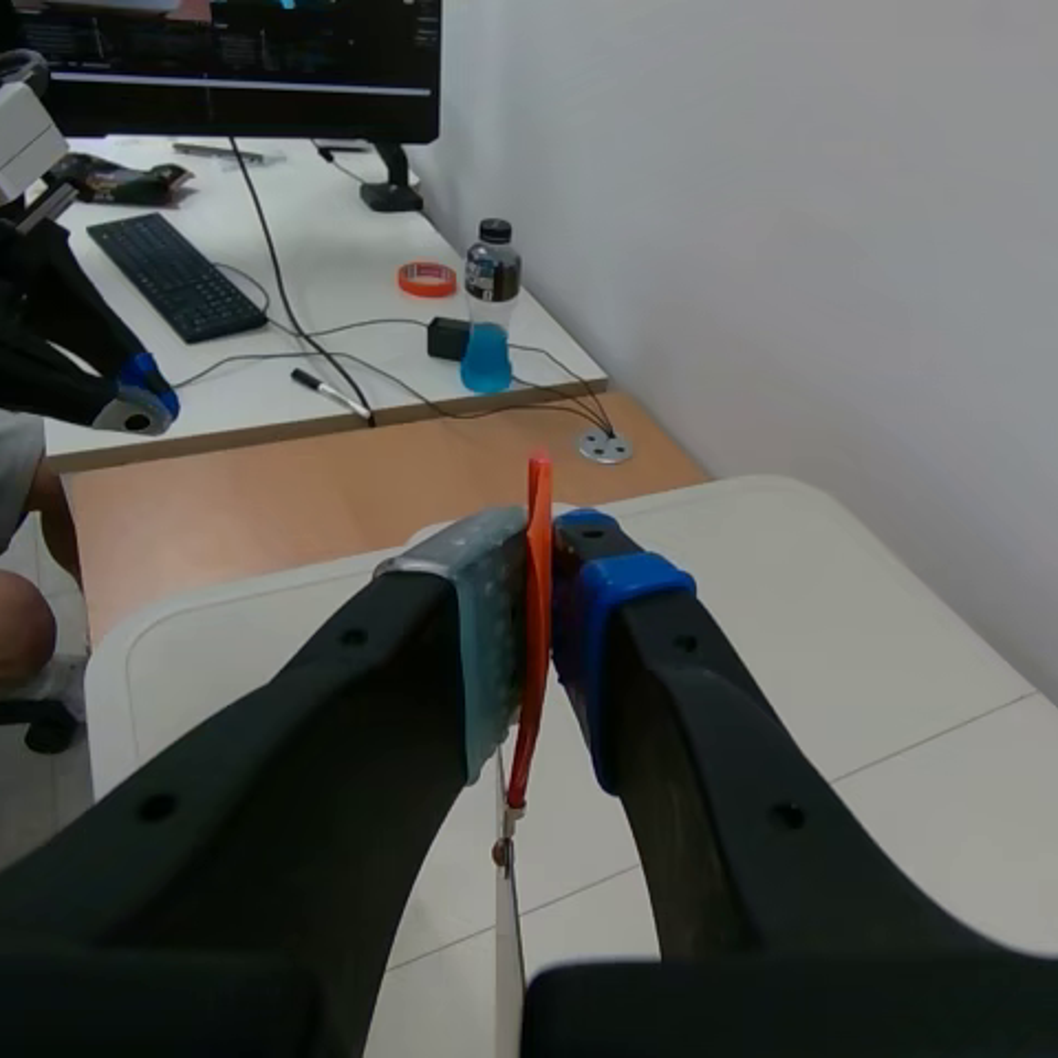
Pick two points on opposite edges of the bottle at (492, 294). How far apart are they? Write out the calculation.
Real span ≈ 22.5 cm
Edges: (488, 391), (496, 219)
Span in pixels = √((496 - 488)² + (391 - 219)²) = 172 px
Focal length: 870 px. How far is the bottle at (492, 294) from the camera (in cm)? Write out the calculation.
Depth = focal length · real span / span in pixels = 870 · 22.5 / 172 = 113.8 cm
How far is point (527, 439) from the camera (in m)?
1.105
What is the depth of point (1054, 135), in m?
0.625
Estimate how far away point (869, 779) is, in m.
0.506
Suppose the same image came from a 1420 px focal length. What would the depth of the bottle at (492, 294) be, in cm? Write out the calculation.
Depth = focal length · real span / span in pixels = 1420 · 22.5 / 172 = 185.8 cm
